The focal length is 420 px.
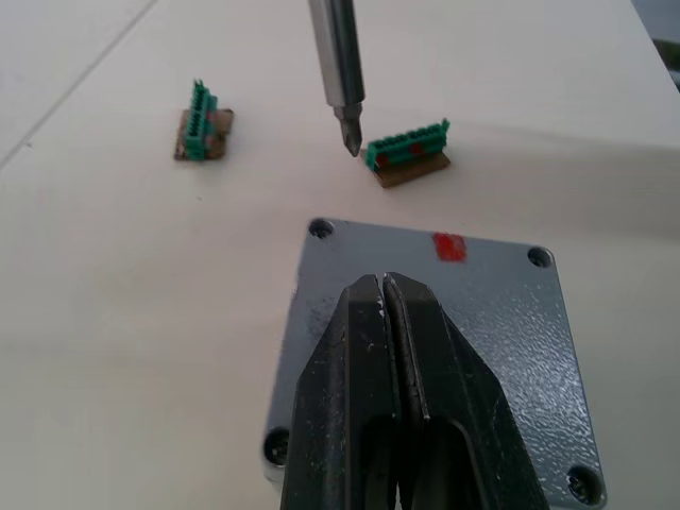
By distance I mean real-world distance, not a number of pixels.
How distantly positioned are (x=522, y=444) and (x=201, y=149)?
17.3 cm

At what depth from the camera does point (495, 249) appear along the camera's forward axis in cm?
11.3

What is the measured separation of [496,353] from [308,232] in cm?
5.4

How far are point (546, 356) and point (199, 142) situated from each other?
0.520 feet

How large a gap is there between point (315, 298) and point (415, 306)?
24mm

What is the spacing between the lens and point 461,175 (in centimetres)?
20.2

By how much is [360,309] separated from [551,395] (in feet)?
0.168

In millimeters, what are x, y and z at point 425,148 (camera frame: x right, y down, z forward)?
(40, -49, 196)

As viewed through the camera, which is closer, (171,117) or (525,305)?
(525,305)

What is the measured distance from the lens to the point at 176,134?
0.667 ft

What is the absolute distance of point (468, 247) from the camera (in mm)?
112

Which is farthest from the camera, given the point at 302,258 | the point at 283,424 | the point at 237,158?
the point at 237,158

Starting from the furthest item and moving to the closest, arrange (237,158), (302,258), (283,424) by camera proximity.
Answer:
(237,158) → (302,258) → (283,424)

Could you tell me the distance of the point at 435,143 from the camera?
0.646 feet

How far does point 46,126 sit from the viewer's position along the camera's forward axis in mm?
201

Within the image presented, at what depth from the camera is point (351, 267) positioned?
0.103 m

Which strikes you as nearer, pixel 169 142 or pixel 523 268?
pixel 523 268

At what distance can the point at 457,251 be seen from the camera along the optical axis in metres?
0.111

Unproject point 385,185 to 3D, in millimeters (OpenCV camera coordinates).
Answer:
(21, -31, 192)

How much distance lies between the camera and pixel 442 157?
8.01 inches

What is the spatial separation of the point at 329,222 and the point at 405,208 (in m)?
0.083

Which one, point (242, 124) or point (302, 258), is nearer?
point (302, 258)

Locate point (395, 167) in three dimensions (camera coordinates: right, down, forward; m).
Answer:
(0.026, -0.040, 0.196)
